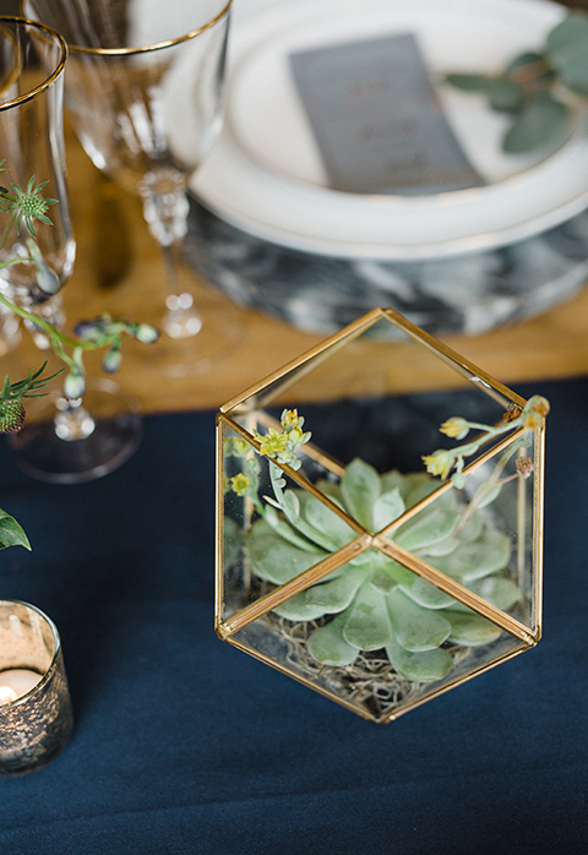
Measured from the camera, the farther of the small green leaf at (491, 90) and the geometric glass terrarium is the small green leaf.
The depth of the glass stemware base at (79, 435) is 77.5 cm.
The range from the camera to the point at (252, 98) is 88.9 cm.
Measured from the camera, the point at (239, 99) is 88.0 cm away.
